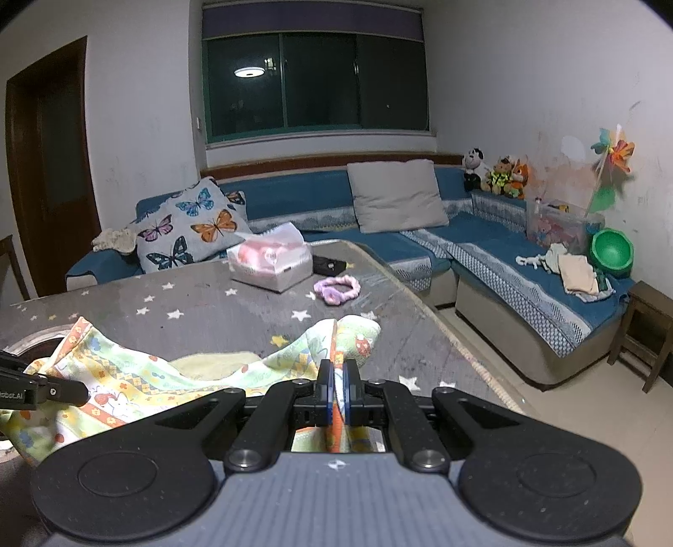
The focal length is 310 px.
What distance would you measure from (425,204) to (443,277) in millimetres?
621

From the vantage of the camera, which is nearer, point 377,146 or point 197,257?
point 197,257

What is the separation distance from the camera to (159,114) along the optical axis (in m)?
1.528

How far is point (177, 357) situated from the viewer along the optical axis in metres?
0.326

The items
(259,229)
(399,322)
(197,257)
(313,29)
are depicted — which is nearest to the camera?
(399,322)

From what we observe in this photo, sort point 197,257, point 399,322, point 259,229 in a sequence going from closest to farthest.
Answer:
point 399,322
point 197,257
point 259,229

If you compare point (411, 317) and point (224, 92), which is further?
point (224, 92)

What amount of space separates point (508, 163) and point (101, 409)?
90.42 inches

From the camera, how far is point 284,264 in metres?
0.457

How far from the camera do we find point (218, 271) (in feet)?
1.835

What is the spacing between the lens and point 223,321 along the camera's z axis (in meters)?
0.396

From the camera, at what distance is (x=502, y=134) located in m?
1.776

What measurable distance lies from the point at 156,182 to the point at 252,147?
33.31 inches

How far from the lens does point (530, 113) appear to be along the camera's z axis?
146.0 cm

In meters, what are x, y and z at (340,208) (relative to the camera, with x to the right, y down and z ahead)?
(0.016, -0.535, 1.947)

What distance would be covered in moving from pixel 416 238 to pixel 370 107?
1610mm

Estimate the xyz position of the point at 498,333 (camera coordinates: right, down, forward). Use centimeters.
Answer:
(69.6, 18.2, 121.6)

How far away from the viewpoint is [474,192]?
200.2 centimetres

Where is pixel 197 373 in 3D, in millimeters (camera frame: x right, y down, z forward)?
(-137, 79, 276)

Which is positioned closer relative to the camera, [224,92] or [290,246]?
[290,246]

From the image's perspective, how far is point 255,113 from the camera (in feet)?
7.456

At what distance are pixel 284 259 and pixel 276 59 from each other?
2583 mm

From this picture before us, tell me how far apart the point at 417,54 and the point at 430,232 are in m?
2.027
